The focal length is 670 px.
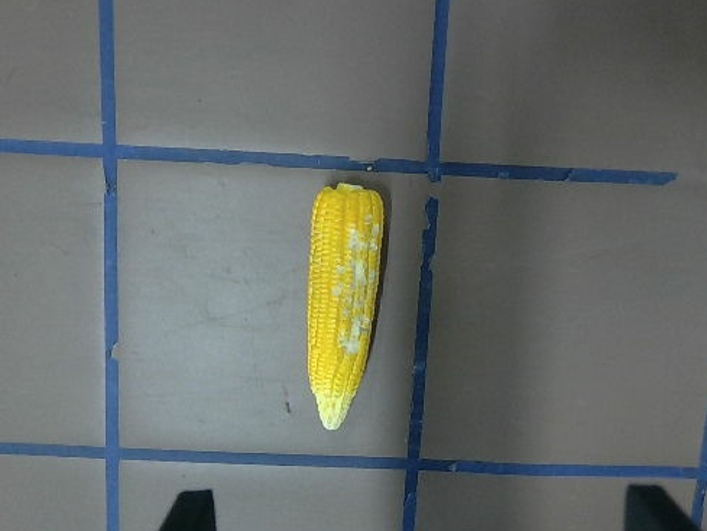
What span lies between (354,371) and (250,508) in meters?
0.161

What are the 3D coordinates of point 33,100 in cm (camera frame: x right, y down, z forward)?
(-23.1, -11.9, 48.8)

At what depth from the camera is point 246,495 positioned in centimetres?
54.7

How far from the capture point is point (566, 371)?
1.743ft

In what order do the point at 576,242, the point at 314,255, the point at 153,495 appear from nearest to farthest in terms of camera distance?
the point at 314,255, the point at 576,242, the point at 153,495

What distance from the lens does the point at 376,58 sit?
0.485 m

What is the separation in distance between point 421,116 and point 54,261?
296 mm

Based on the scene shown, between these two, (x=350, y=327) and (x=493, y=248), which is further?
(x=493, y=248)

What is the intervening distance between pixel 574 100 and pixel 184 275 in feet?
1.050

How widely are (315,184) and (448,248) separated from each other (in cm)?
11.2

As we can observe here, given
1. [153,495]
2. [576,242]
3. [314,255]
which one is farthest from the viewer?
[153,495]

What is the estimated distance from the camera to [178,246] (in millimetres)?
509

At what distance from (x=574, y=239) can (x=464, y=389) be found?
145 millimetres

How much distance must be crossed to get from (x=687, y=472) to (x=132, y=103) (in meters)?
0.526

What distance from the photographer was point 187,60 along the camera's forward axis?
48.4 centimetres

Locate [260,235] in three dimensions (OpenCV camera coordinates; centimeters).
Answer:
(-7.0, -2.3, 50.9)

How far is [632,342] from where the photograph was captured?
528 millimetres

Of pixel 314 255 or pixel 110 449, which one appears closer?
pixel 314 255

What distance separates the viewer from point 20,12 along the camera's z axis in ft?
1.563

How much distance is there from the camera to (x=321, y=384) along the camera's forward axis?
488 mm

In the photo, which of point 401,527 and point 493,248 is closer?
point 493,248

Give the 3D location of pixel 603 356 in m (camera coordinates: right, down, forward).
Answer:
(0.198, 0.072, 0.529)

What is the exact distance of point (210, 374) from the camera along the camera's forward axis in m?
0.528
